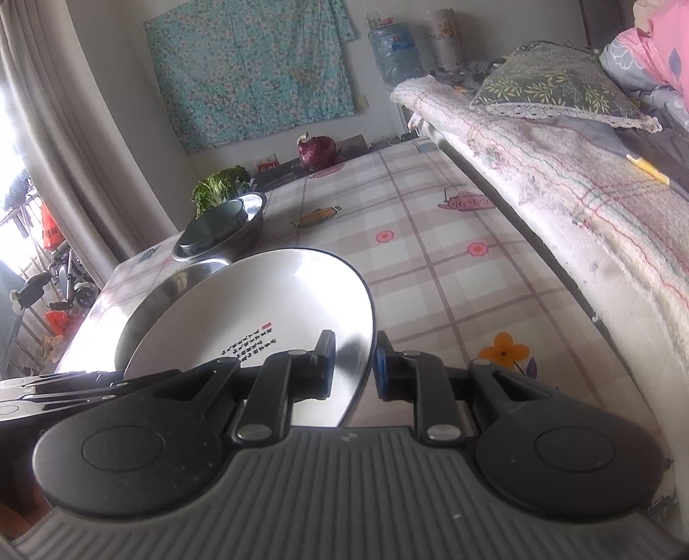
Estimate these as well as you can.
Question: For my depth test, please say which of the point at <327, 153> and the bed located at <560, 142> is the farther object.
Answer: The point at <327, 153> is the more distant one.

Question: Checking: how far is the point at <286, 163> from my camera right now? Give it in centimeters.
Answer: That's 92.5 cm.

